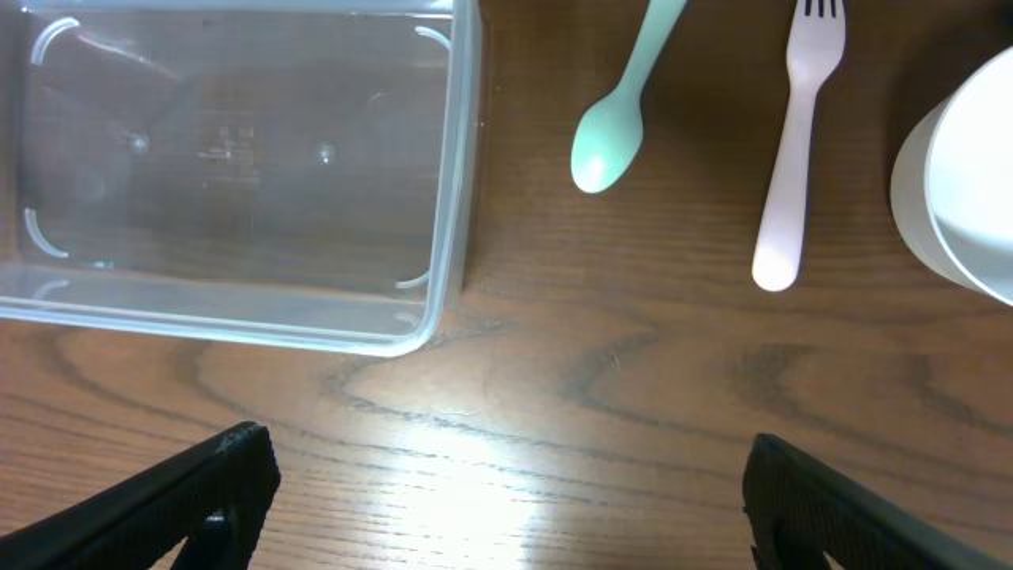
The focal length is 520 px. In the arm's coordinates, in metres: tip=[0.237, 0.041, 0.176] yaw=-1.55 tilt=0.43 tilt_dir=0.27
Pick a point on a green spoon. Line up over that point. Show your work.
Green spoon: at (610, 129)
Spot straight below the gripper: (543, 343)
Error right in the image ≈ 0.034 m
Error up in the image ≈ 0.112 m
Image right, in the arm's axes = (cos(yaw), sin(yaw)) = (cos(-1.55), sin(-1.55)) = (0.021, -1.000)
Image up, in the arm's axes = (-sin(yaw), cos(yaw)) = (1.000, 0.021)
Move = error right · image right + error up · image up = 0.034 · (0.021, -1.000) + 0.112 · (1.000, 0.021) = (0.113, -0.032) m
New position = tip + move = (0.237, 0.041) + (0.113, -0.032) = (0.350, 0.009) m
Length of the move = √(0.113² + (-0.032)²) = 0.117 m
Already lined up (within 0.02 m)? 0.117 ≥ 0.02, so no
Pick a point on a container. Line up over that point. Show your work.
Container: at (238, 141)
Spot straight below the gripper: (543, 343)
Error right in the image ≈ -0.180 m
Error up in the image ≈ 0.116 m
Image right, in the arm's axes = (cos(yaw), sin(yaw)) = (cos(-1.55), sin(-1.55)) = (0.021, -1.000)
Image up, in the arm's axes = (-sin(yaw), cos(yaw)) = (1.000, 0.021)
Move = error right · image right + error up · image up = -0.180 · (0.021, -1.000) + 0.116 · (1.000, 0.021) = (0.112, 0.182) m
New position = tip + move = (0.237, 0.041) + (0.112, 0.182) = (0.349, 0.223) m
Length of the move = √(0.112² + 0.182²) = 0.214 m
Already lined up (within 0.02 m)? 0.214 ≥ 0.02, so no
